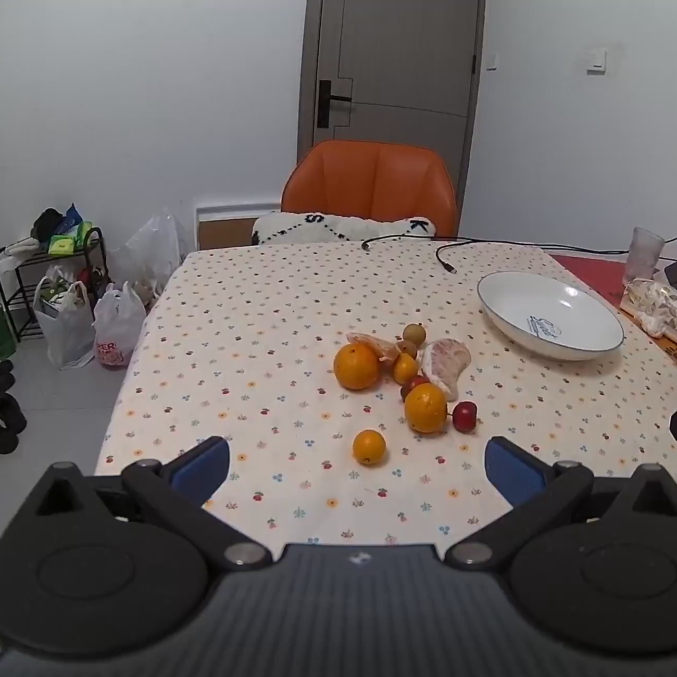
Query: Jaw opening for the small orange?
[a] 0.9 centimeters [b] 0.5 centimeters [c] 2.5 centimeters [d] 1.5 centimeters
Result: c
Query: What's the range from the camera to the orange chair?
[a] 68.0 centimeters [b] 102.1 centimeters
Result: b
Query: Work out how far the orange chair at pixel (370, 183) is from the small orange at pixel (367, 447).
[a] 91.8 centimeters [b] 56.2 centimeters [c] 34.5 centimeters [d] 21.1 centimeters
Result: a
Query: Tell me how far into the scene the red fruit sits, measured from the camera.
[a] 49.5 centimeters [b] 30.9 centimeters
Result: b
